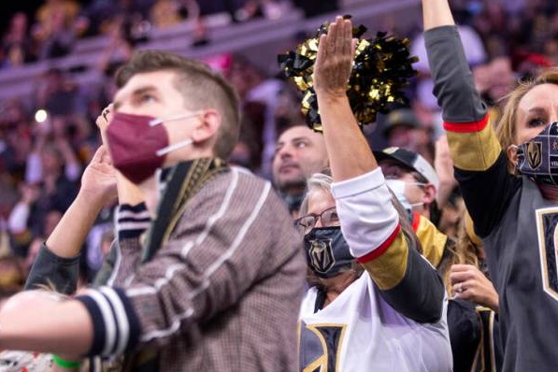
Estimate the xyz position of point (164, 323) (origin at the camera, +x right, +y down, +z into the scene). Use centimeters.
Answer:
(-21, 26, 208)

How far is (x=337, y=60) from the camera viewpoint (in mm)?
2852

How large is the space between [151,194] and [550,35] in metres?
7.12

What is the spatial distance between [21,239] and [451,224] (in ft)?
18.1

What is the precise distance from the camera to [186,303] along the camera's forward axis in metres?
2.10

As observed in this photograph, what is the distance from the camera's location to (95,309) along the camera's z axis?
2023 millimetres

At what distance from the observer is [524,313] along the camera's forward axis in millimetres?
2924

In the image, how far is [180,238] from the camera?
219 cm

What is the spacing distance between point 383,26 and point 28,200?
4.02 metres

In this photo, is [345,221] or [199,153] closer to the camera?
[199,153]

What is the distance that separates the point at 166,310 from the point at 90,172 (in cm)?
129

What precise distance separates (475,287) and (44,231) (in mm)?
6247

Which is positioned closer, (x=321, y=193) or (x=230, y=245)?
(x=230, y=245)

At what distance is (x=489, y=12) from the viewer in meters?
9.84

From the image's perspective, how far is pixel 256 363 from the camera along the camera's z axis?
2.20m

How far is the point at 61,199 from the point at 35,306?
7.38m

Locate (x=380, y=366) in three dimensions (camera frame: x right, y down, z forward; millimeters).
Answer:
(278, 493, 3065)

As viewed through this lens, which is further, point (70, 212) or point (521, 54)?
point (521, 54)

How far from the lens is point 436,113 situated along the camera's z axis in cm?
816

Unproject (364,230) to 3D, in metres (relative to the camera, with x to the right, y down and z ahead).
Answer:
(0.22, 0.11, 2.85)

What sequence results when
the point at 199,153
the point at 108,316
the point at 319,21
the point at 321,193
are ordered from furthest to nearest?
the point at 319,21 → the point at 321,193 → the point at 199,153 → the point at 108,316

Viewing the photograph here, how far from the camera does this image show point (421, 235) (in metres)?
3.70

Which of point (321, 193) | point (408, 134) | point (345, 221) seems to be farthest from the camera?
point (408, 134)
